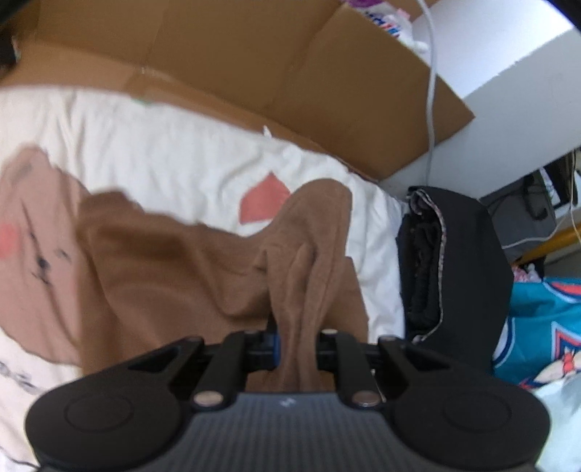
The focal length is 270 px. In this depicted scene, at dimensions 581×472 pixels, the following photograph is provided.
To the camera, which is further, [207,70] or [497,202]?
[497,202]

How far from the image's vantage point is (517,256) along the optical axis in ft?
2.164

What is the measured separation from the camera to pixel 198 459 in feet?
0.130

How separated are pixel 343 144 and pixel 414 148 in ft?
0.369

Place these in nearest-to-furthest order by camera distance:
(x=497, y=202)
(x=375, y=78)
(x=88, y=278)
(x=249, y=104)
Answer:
(x=88, y=278)
(x=375, y=78)
(x=249, y=104)
(x=497, y=202)

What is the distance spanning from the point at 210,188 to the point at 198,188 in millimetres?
14

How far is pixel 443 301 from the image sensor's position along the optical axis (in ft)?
0.884

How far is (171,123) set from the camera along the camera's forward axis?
27.2 centimetres

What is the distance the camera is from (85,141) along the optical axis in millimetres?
210

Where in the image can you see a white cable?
(432,91)

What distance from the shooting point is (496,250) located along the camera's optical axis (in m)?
0.374

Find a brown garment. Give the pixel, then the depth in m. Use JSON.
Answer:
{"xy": [174, 261], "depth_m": 0.214}

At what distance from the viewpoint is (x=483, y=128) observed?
0.918 feet

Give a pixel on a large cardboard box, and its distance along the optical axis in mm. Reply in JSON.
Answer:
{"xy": [254, 55], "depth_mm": 276}

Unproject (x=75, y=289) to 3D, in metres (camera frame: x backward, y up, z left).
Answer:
(-0.176, -0.028, 0.180)

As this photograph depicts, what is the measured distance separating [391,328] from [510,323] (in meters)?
0.273

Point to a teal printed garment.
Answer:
(545, 326)

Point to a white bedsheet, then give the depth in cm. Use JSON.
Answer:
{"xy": [163, 152], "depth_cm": 25.7}

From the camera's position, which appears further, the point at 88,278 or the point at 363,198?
the point at 363,198

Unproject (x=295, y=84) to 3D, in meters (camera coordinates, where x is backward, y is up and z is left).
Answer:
(-0.310, 0.232, -0.011)

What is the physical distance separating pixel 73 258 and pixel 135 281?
6.6cm

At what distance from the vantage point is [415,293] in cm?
31.1
